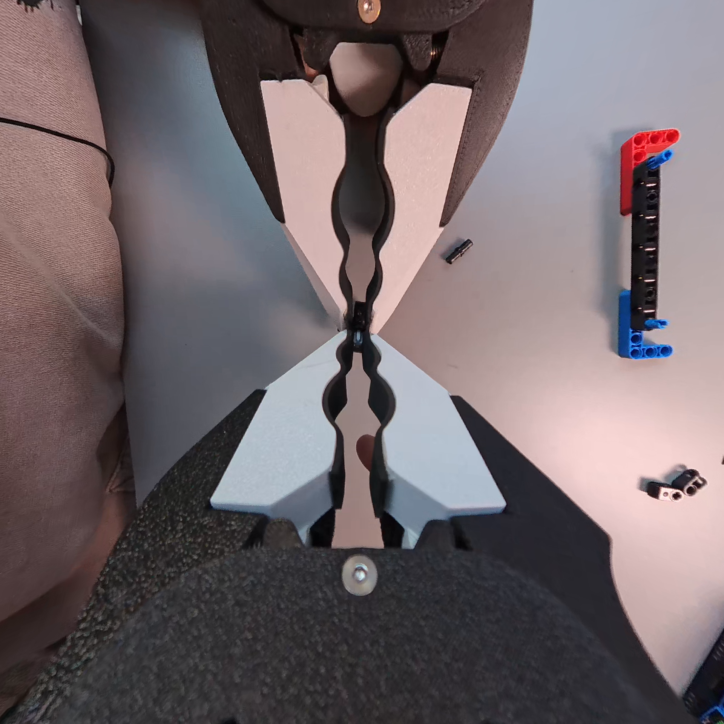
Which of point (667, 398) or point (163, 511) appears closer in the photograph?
point (163, 511)

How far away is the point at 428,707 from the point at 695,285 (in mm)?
242

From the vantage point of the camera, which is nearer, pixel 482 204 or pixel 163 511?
pixel 163 511

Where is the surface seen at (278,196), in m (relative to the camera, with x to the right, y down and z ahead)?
(-0.030, -0.059, 0.109)

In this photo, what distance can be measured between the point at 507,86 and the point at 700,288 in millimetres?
174

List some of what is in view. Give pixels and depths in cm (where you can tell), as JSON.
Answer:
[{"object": "small blue-grey pin", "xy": [357, 339]}, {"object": "loose black pin", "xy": [459, 250], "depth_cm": 17.1}]

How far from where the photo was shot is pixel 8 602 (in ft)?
0.46

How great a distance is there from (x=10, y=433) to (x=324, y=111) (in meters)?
0.18

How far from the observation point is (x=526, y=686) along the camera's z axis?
0.128ft

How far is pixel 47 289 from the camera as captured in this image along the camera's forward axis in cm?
14.0

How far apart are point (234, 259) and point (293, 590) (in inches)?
7.07

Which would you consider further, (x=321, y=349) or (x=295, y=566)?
(x=321, y=349)

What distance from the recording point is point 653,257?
15.7cm

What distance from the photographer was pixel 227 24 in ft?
0.27

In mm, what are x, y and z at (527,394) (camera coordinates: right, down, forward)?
(100, 20, 184)

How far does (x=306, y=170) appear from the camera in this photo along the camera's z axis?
10.4 centimetres

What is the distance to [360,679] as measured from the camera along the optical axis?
4.0 cm

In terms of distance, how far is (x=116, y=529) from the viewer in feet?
0.66
